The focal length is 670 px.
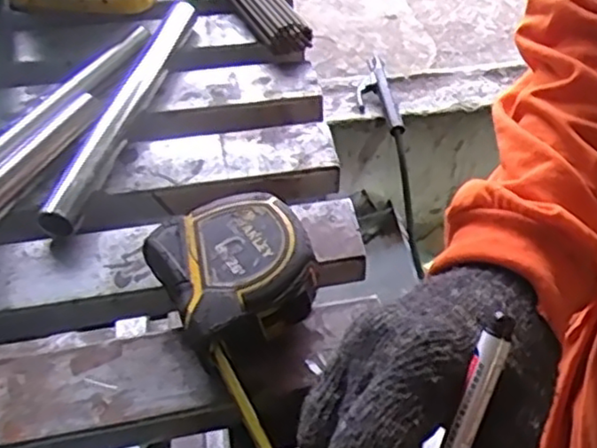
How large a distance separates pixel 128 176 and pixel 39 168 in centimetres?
5.1

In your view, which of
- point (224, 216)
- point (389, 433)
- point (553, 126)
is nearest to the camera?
point (389, 433)

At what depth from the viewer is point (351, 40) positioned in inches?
64.00

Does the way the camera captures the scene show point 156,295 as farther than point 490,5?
No

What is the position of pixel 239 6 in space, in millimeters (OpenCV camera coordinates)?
(-53, -198, 614)

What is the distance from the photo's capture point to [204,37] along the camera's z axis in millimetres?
549

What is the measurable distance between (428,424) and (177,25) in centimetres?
39.3

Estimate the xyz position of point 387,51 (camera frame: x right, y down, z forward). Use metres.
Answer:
(0.213, -0.414, 1.586)

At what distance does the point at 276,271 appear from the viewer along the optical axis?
0.333 m

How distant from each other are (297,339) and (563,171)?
0.517 ft

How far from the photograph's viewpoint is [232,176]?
0.439 meters

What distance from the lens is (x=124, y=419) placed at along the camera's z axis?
0.331 meters

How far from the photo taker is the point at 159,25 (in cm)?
52.9

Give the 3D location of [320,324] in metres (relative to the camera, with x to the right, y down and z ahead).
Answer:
(0.012, 0.053, 0.359)

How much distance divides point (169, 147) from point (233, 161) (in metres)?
0.043

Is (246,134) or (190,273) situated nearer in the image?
(190,273)

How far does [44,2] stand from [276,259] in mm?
354

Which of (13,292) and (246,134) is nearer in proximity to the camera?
(13,292)

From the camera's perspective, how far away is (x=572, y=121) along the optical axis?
315 millimetres

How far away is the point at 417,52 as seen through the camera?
1.599m

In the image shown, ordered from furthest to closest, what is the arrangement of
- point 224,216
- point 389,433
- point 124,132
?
point 124,132 > point 224,216 > point 389,433

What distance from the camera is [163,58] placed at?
0.509 metres

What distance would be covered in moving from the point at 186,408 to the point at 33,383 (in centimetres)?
7.6
